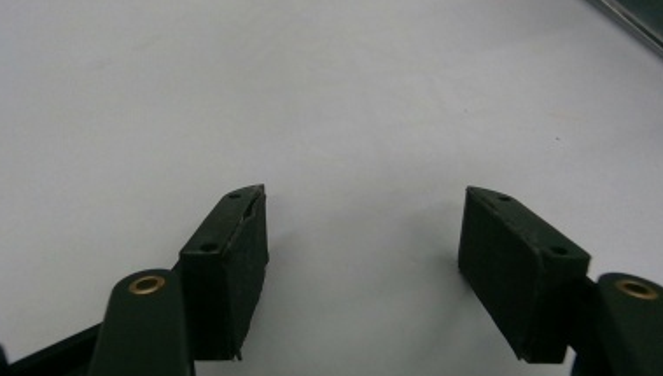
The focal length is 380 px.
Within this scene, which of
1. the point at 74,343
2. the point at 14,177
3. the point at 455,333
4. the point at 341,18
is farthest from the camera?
the point at 341,18

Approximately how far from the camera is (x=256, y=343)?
0.10 metres

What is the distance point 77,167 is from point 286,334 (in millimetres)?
89

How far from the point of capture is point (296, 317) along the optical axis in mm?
102

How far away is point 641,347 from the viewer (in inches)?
2.07

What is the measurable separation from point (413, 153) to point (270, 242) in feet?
0.18

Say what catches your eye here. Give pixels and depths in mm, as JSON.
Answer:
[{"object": "box", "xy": [648, 23], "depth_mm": 155}]

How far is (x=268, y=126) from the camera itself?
0.440ft

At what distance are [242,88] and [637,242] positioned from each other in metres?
0.14

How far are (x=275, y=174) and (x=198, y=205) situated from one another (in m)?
0.03

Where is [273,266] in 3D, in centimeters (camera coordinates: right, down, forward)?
(-1.7, 2.3, 10.9)

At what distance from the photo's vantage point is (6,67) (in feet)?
0.48

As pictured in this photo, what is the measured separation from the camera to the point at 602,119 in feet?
0.45

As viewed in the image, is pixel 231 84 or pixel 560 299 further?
pixel 231 84

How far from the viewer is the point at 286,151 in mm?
129

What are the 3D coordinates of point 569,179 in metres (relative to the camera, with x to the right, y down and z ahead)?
(0.078, -0.003, 0.125)

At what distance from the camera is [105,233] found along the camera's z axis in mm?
113

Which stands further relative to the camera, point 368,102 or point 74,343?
point 368,102
